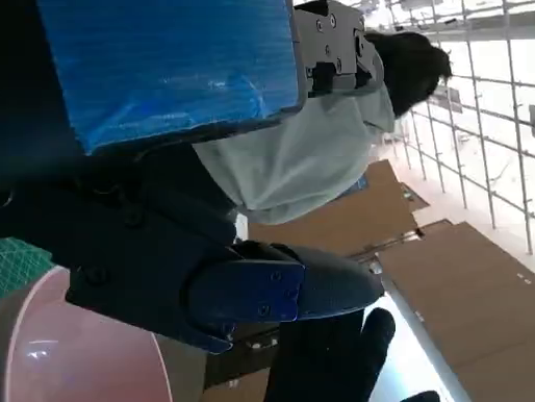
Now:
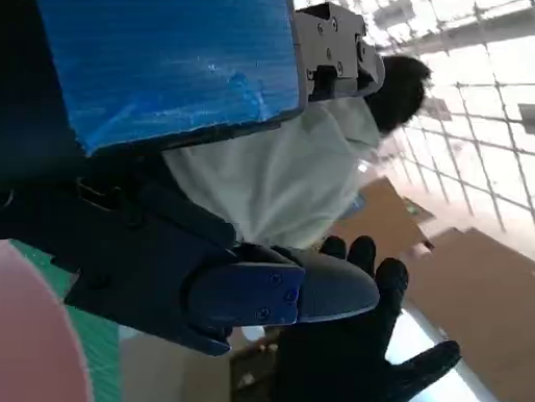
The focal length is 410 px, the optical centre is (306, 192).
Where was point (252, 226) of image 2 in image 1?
[259, 196]
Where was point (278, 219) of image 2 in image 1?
[285, 192]
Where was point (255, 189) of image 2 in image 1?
[267, 160]
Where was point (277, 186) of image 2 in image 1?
[289, 160]
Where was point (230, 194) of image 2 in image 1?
[242, 162]
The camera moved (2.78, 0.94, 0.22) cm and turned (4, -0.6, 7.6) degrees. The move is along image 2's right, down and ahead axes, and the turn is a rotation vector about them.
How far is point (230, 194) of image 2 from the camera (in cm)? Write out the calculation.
Same point in image 1: (242, 162)
Lens distortion: small
With the camera's turn undone = (242, 162) rotated by (-4, 0.6, -7.6) degrees = (245, 199)
Disparity in x = 245 - 230 = 15 px
Pixels from centre = 245 - 306 = -61 px
Depth = (focal length · move right - pixels from centre · move ahead) / disparity = (410 · 2.78 - (-61) · 0.22) / 15 = (1139.8 - (-13.42)) / 15 = 1153.22 / 15 = 76.9 cm
